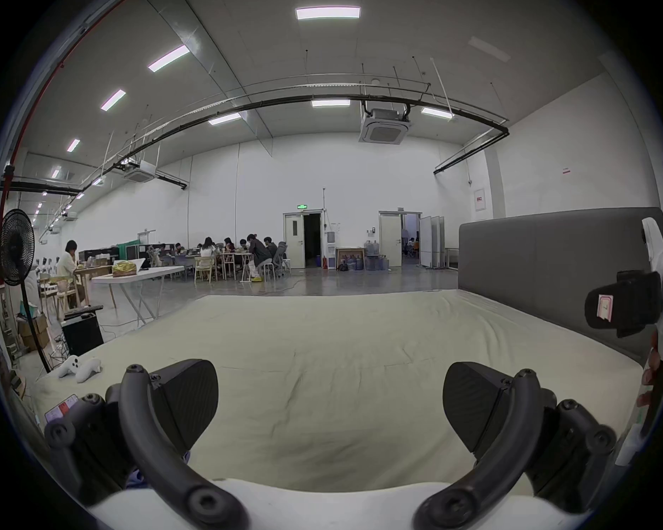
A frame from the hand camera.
Query: Out of the surface at (256,305) and the surface at (199,143), which one is the farther away?
Result: The surface at (199,143) is further away.
Query: Out of the surface at (351,285) and the surface at (163,200), which one is the farther away?
Result: The surface at (163,200) is further away.
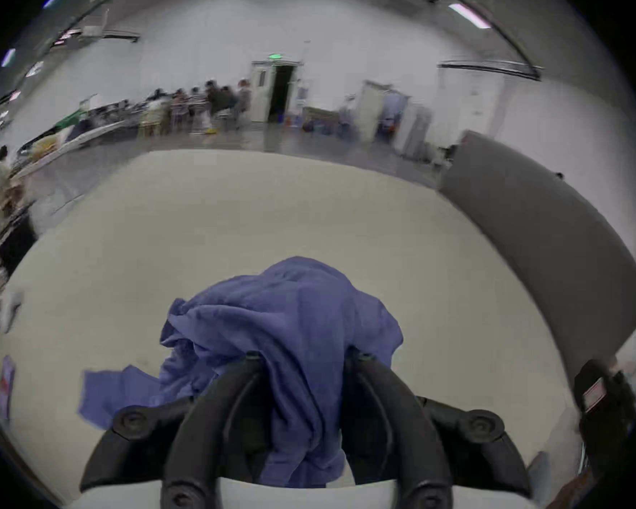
Query: Out of the surface at (360,181) and the surface at (406,325), which one is the farther away?
Result: The surface at (360,181) is further away.
Query: Out of the surface at (440,286) and the surface at (325,142), which one is the farther away?
Result: The surface at (325,142) is further away.
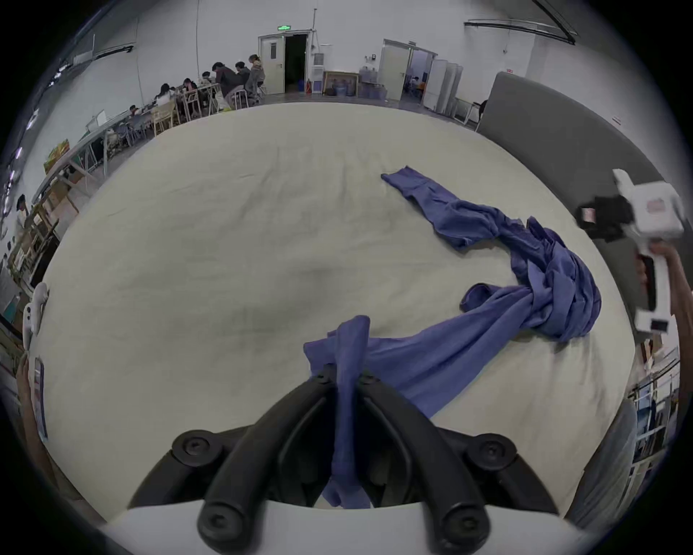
Query: Out of the surface at (253,268) and the surface at (244,206), which one is the farther away?
Result: The surface at (244,206) is further away.
Query: Out of the surface at (377,234) and the surface at (462,357), which one is the farther away?
Result: The surface at (377,234) is further away.
